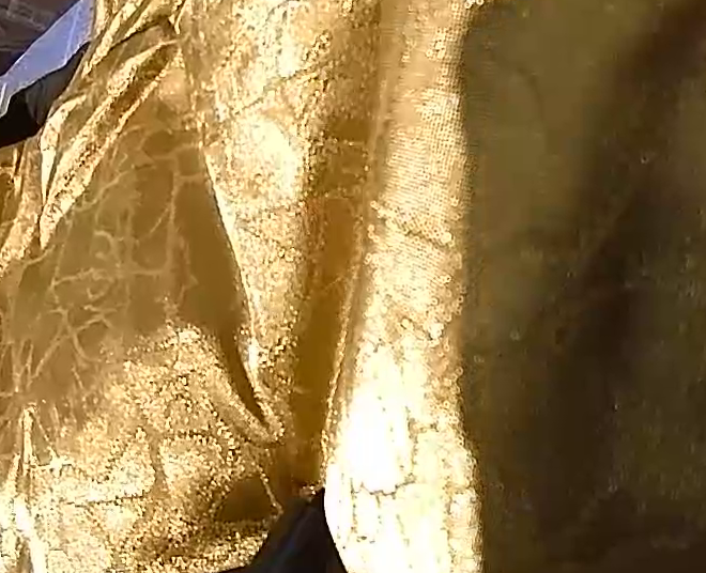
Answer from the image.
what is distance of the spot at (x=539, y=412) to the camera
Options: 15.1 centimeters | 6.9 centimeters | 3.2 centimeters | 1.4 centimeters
6.9 centimeters
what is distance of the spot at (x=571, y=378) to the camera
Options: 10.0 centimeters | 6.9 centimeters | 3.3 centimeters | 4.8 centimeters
6.9 centimeters
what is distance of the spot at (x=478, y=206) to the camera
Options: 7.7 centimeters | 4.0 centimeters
7.7 centimeters
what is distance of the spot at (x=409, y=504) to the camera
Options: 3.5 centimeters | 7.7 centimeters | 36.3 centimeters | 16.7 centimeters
7.7 centimeters
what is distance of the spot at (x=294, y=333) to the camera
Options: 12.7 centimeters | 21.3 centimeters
12.7 centimeters
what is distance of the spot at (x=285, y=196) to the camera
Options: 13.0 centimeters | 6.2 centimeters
13.0 centimeters
